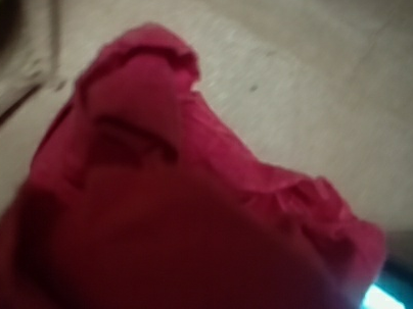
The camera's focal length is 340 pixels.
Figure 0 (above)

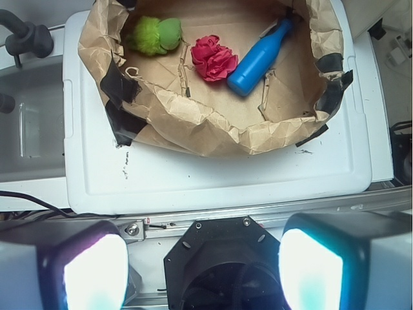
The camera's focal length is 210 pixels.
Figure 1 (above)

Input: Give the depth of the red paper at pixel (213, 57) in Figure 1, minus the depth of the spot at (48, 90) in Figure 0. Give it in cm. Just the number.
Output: 19.4
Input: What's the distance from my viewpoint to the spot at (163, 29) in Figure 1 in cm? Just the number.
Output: 25.9
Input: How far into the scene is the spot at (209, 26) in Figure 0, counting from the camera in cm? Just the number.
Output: 6.3
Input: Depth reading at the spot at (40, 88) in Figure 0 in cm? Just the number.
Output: 5.9
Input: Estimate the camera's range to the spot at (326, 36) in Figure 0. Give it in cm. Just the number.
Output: 6.6
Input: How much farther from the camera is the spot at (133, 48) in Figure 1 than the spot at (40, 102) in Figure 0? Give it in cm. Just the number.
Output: 21.9
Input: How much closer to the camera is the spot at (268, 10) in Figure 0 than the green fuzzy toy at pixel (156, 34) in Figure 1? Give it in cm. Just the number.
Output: 19.5
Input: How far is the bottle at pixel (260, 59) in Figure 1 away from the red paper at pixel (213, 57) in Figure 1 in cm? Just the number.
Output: 5.9
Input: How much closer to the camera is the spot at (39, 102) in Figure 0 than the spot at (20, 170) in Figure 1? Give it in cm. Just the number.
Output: 24.3
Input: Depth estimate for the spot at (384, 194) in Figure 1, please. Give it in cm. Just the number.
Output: 27.2
